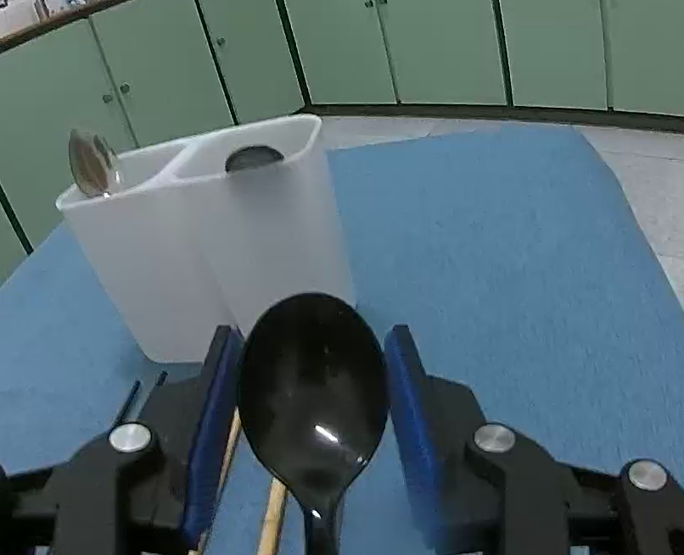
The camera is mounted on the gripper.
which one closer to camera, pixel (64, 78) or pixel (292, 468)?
Pixel (292, 468)
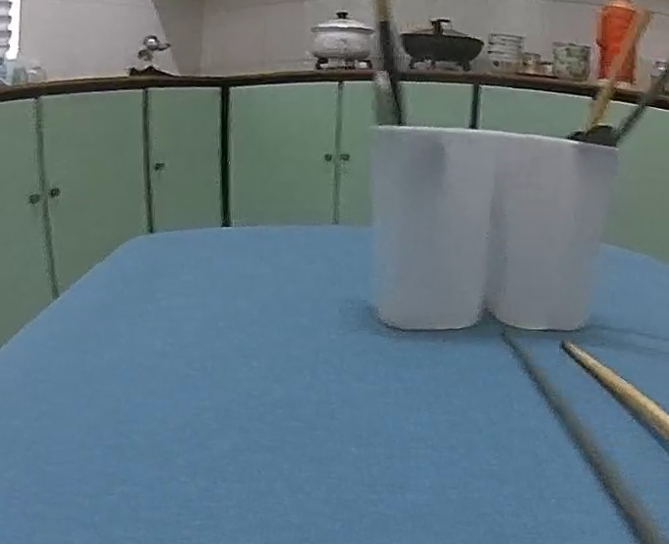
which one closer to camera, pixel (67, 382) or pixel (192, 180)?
Pixel (67, 382)
